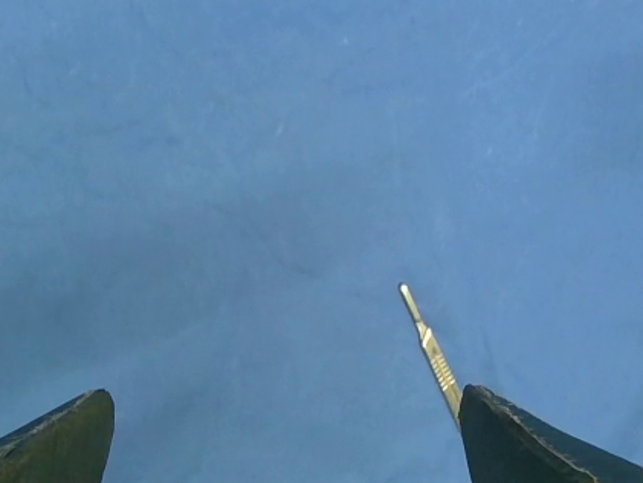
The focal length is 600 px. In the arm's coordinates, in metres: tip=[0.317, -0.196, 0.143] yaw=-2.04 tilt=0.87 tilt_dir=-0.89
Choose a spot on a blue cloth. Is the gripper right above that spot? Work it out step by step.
Blue cloth: at (148, 162)
Spot straight below the gripper: (174, 333)
Offset right in the picture ≈ -0.010 m
Offset up in the picture ≈ 0.072 m
Picture right, in the arm's axes = (cos(yaw), sin(yaw)) = (cos(-2.04), sin(-2.04)) = (-0.452, -0.892)
Picture up, in the arm's axes = (-sin(yaw), cos(yaw)) = (0.892, -0.452)
Move = offset right × picture right + offset up × picture up = -0.010 × (-0.452, -0.892) + 0.072 × (0.892, -0.452) = (0.069, -0.024) m
Target = tip + move = (0.317, -0.196) + (0.069, -0.024) = (0.386, -0.220) m
Length of the move = √(0.069² + (-0.024)²) = 0.073 m
Lined up (within 0.02 m)? 0.073 ≥ 0.02, so no
